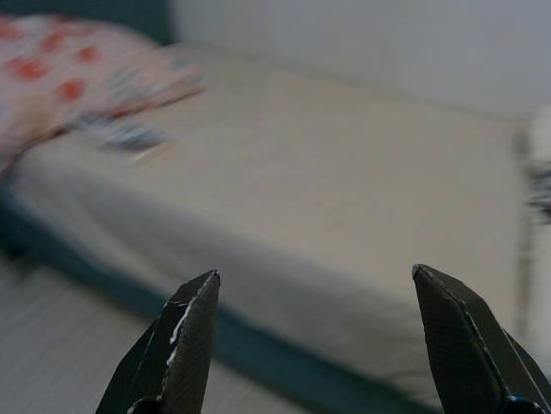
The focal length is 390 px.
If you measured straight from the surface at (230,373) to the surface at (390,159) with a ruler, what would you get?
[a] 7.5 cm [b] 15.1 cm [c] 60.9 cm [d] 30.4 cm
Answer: c
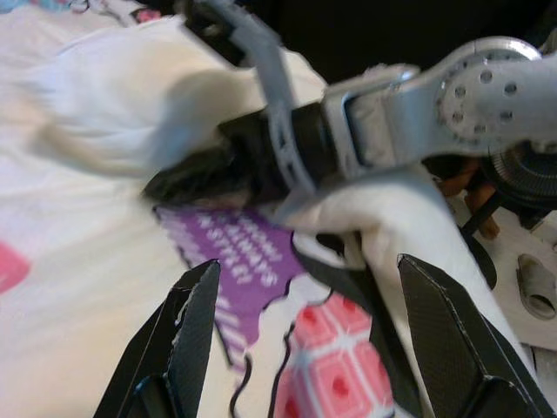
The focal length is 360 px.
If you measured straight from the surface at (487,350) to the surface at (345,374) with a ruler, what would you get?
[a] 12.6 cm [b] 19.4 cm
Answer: a
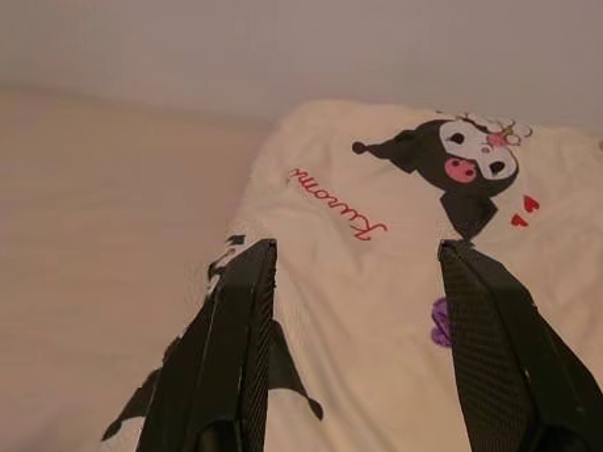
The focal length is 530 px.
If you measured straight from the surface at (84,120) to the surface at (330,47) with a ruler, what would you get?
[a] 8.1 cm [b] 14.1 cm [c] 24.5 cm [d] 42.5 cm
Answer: d
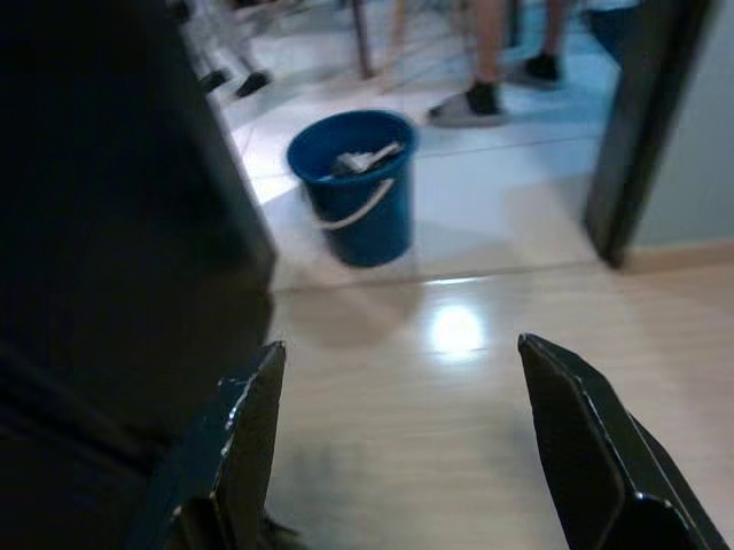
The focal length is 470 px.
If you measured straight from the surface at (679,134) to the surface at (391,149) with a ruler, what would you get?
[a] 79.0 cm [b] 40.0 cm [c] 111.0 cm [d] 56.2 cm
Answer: d
